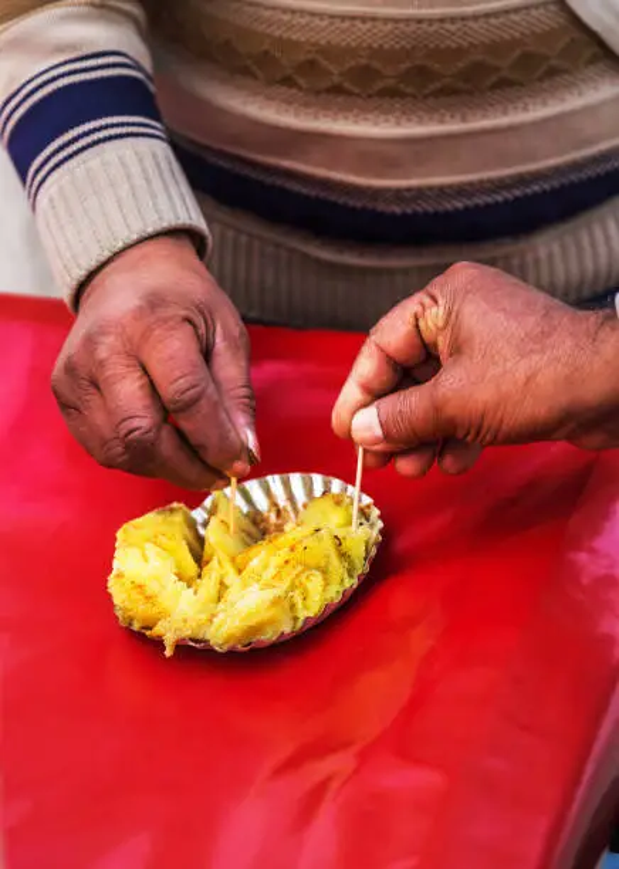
- camera depth of the wooden toothpick at pixel (357, 487) (cm): 82.1
- lens-to-ribbed sweater cuff at pixel (114, 208) distance (cm): 87.5
- lens-to-fluted paper plate at pixel (291, 507) distance (cm): 87.3
- the yellow fried food at pixel (233, 571) depth from viewpoint (cm): 81.5
- distance from camera to pixel (338, 229) (cm): 98.5
